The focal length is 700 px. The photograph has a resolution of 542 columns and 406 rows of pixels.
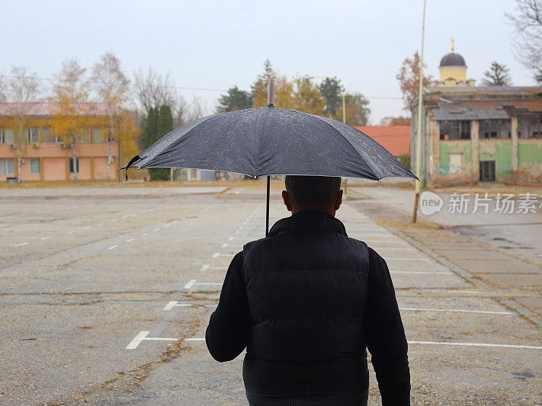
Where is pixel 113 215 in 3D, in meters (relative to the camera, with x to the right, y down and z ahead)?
(-6.47, 0.50, 28.79)

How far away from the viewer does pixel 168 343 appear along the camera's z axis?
23.1 feet

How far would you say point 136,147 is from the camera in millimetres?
77866

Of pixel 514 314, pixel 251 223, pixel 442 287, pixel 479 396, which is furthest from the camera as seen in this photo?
pixel 251 223

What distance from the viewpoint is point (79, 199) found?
44.1 meters

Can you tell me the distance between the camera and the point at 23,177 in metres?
78.2

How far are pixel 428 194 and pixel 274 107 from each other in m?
35.2

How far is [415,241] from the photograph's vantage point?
1904 centimetres

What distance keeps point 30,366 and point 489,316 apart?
216 inches

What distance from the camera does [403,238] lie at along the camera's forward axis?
19899 millimetres

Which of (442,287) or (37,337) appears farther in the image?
(442,287)

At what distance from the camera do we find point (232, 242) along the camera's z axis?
1757 cm

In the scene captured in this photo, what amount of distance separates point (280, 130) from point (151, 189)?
180ft

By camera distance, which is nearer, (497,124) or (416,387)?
(416,387)

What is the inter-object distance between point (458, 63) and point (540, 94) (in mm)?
43920

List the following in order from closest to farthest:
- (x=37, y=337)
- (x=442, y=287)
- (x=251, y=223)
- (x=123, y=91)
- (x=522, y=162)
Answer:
(x=37, y=337)
(x=442, y=287)
(x=251, y=223)
(x=522, y=162)
(x=123, y=91)

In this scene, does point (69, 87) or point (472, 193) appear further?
point (69, 87)

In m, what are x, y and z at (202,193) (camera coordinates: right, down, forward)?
(-4.91, -0.71, 49.95)

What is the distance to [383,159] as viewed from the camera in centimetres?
345

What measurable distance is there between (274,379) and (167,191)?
51113 millimetres

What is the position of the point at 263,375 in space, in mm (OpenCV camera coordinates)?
(-29, 647, 2614)

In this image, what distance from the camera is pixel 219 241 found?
58.8 feet

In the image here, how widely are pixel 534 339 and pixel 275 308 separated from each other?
5.72 metres
